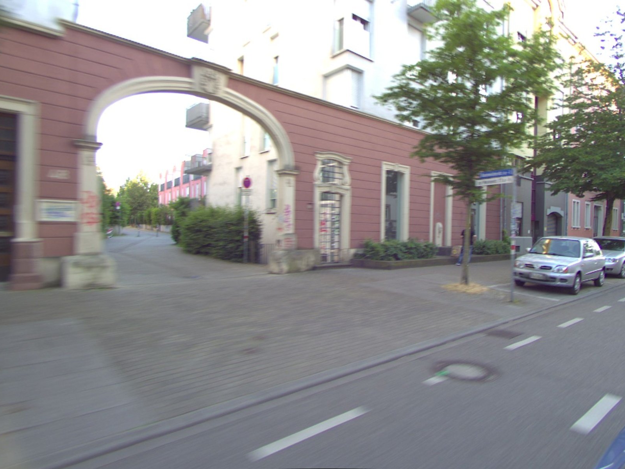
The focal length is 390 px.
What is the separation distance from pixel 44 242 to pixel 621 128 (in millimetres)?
20990

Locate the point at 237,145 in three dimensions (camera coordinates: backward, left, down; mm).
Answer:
(-19934, 3821, -4348)

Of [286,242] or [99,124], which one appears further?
[286,242]

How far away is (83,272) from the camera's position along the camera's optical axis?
27.7 ft

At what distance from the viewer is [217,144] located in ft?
71.3

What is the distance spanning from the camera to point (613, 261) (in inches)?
514

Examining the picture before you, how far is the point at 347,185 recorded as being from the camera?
13555 mm

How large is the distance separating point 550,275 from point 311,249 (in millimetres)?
6774

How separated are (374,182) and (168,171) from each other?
181 feet

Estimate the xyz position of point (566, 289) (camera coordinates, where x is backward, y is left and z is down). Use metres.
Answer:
(-10.02, -6.74, 1.41)

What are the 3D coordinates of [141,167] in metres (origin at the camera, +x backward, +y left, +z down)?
(-74.30, 32.01, -12.19)

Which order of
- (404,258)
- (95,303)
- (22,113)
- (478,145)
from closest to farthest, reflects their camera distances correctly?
(95,303) < (22,113) < (478,145) < (404,258)

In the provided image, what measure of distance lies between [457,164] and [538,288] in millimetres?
3841

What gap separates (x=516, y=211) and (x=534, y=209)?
3755 millimetres

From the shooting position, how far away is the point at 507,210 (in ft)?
69.0

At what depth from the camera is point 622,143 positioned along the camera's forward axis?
1631cm

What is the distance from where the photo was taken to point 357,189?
13.9m

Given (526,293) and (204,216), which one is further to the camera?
(204,216)

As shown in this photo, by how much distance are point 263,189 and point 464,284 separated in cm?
1071

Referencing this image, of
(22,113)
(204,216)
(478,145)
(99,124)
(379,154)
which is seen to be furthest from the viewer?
(204,216)

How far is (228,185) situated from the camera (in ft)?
67.7

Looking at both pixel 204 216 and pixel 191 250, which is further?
pixel 191 250

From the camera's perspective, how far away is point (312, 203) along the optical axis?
12659 millimetres
